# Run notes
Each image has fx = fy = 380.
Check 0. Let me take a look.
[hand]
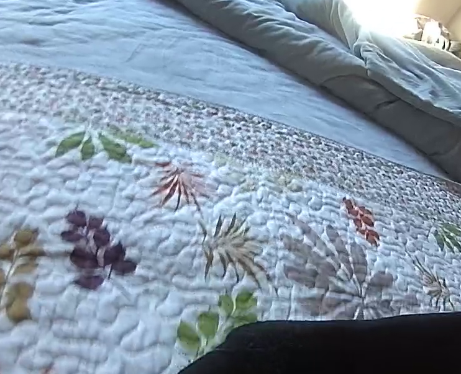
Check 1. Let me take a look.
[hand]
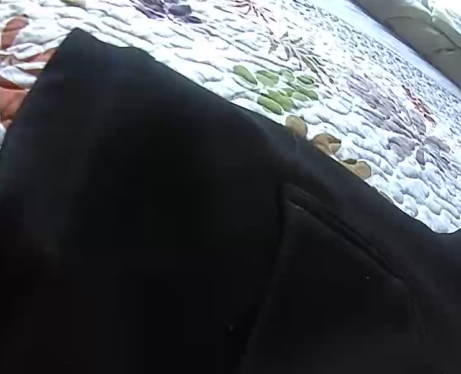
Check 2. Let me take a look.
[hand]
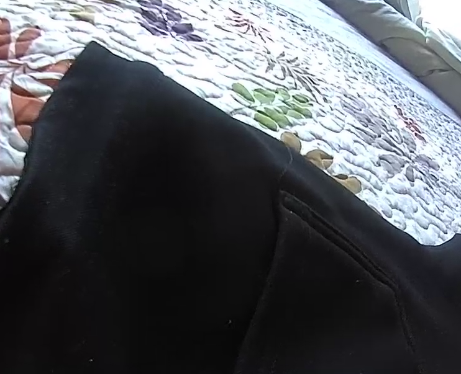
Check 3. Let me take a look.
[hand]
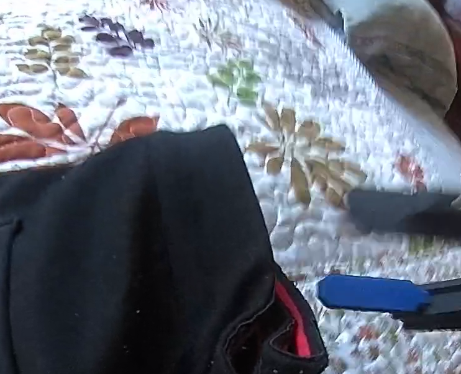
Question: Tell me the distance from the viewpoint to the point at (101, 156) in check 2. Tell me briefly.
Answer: Depth: 11.9 cm.

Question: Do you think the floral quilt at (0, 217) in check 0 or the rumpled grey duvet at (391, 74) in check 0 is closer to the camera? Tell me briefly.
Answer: the floral quilt

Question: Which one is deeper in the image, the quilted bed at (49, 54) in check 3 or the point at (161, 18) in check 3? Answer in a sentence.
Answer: The more distant is the point at (161, 18) in check 3.

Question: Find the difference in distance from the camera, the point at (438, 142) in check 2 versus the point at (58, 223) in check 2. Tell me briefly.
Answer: Something like 46.4 cm.

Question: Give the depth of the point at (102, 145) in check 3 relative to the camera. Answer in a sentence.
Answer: The point at (102, 145) in check 3 sits about 23.9 cm away.

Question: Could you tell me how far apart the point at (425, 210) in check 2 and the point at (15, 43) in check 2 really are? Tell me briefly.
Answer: Close to 36.2 cm.

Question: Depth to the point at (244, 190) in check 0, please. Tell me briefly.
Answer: 47.5 cm or so.

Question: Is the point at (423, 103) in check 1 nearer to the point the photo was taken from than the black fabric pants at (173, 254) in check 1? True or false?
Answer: false

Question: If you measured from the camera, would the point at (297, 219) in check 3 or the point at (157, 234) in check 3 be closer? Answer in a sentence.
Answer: The nearer one is the point at (157, 234) in check 3.

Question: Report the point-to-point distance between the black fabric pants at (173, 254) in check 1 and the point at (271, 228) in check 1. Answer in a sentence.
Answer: That's roughly 3.8 cm.

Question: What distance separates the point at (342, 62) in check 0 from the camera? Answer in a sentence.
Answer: That's 92.1 cm.

